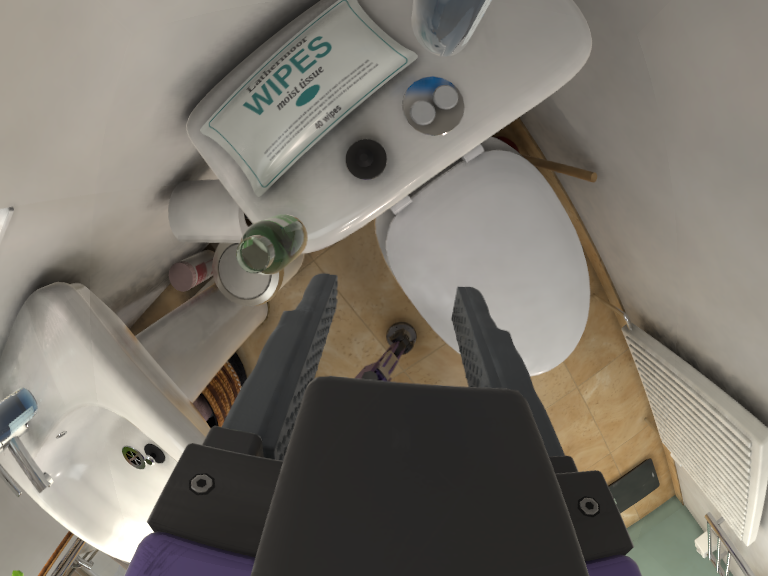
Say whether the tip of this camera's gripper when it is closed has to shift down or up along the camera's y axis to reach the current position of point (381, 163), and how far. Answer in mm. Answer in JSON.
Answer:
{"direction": "up", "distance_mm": 101}

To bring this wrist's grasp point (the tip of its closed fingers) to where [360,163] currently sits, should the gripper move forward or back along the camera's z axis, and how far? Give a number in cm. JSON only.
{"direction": "forward", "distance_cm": 9.4}

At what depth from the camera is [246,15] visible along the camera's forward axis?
0.740 ft

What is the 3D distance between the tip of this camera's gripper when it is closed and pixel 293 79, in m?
0.197

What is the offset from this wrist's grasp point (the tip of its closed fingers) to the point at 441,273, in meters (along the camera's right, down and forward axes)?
(0.100, -0.031, 0.512)

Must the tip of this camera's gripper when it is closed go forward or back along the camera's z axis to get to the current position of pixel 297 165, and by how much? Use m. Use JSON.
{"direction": "forward", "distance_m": 0.131}

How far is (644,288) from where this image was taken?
31.73 inches

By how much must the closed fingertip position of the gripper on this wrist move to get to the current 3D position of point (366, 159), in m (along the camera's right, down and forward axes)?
(-0.018, -0.097, 0.091)

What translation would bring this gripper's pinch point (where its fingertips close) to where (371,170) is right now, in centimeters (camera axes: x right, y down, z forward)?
(-1.5, -9.6, 11.5)

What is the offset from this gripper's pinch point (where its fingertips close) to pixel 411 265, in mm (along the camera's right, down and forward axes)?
(45, -45, 511)

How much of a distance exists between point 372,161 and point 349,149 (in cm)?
2.9

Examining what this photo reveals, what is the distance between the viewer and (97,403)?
32.7 cm

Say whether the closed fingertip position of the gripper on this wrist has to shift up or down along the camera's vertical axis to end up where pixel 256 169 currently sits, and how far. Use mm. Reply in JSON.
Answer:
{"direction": "up", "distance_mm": 100}

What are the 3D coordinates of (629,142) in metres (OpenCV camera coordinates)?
(0.423, -0.251, 0.516)

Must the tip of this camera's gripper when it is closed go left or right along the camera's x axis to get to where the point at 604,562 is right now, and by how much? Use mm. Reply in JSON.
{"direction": "right", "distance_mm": 30}

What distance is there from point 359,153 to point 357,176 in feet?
0.087

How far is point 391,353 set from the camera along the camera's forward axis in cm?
102.9

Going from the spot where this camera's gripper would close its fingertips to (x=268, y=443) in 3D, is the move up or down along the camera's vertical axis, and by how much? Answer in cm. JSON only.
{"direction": "down", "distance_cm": 3.0}

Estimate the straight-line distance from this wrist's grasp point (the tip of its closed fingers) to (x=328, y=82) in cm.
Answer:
18.8
